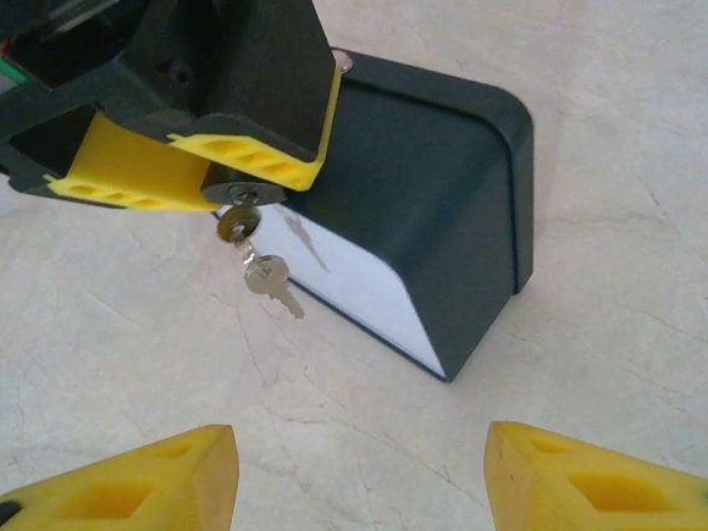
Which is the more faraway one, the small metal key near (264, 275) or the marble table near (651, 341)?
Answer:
marble table
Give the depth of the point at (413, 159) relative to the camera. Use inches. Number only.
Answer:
6.4
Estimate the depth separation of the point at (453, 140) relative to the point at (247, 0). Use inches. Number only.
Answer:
1.9
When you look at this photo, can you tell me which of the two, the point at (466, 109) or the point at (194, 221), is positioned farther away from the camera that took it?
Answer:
point at (194, 221)
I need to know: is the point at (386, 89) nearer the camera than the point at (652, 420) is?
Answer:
Yes
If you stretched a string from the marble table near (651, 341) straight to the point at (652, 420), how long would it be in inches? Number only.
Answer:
1.5
